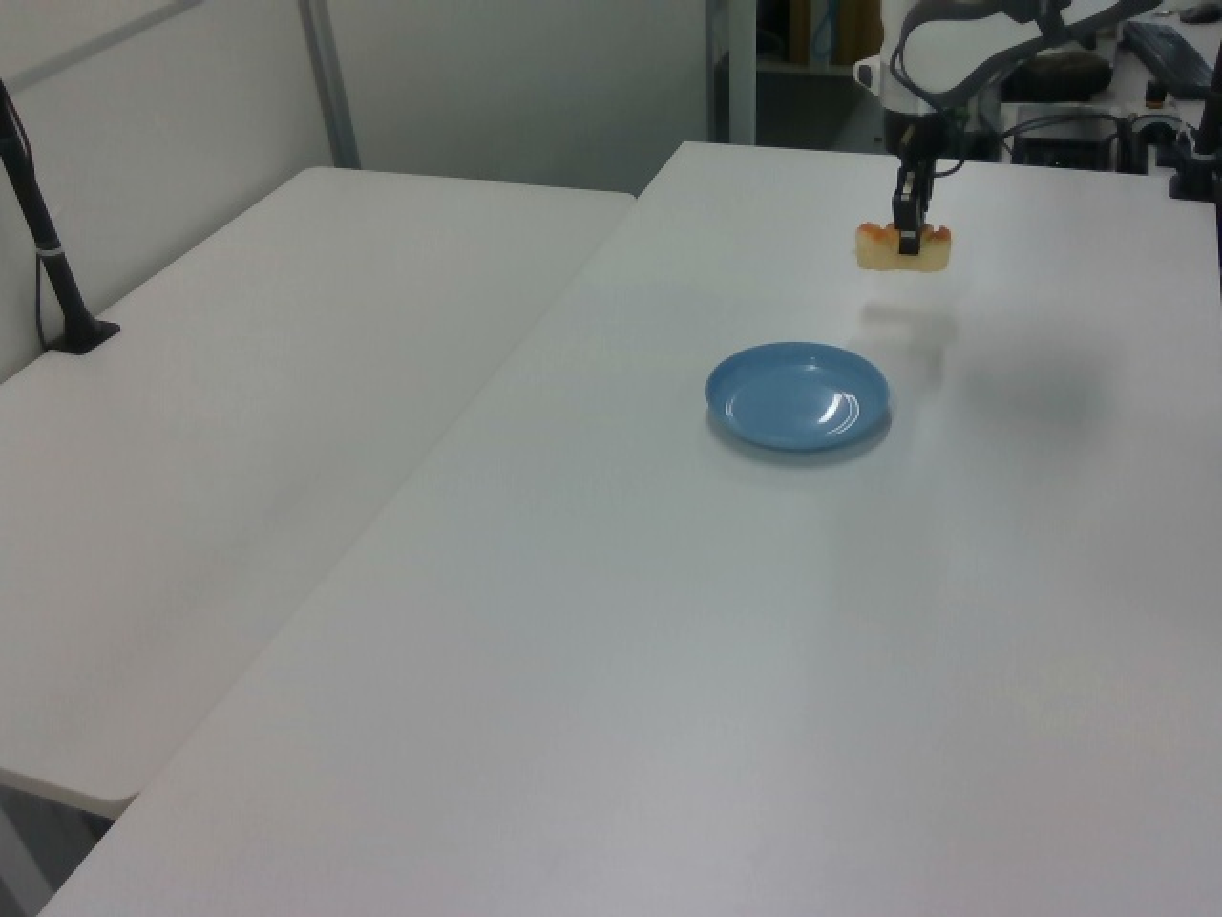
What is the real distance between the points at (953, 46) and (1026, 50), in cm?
6.5
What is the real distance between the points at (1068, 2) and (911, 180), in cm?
31.3
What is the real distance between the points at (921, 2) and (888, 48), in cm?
6.4
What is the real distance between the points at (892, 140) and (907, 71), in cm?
17.0
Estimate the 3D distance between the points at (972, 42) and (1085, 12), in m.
0.101
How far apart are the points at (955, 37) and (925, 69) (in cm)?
4.1
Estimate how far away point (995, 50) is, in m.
1.053
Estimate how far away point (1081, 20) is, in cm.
99.7
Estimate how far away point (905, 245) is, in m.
1.361
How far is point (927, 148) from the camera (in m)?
1.268
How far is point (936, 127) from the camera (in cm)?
125.5
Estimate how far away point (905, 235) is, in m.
1.353
